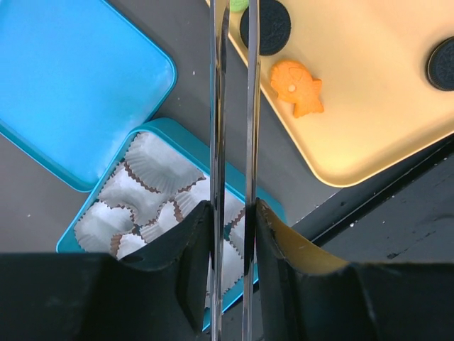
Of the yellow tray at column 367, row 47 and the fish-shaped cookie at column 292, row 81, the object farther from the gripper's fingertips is the yellow tray.
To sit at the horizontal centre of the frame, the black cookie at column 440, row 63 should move left.
